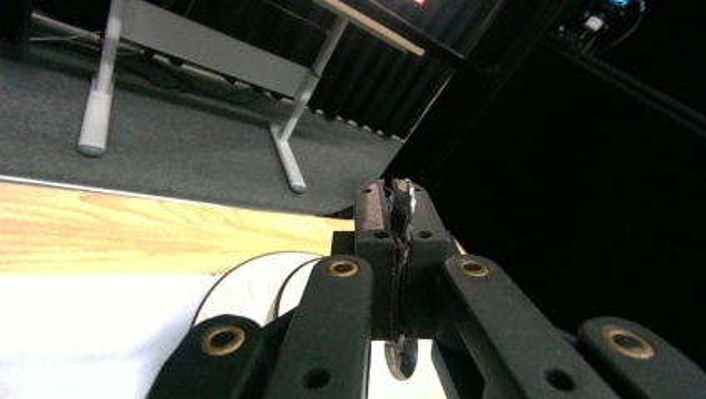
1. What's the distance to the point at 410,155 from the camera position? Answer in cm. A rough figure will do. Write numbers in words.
one hundred forty-five centimetres
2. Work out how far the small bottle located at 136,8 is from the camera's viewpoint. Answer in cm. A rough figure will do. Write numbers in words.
not visible
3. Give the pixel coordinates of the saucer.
243,293
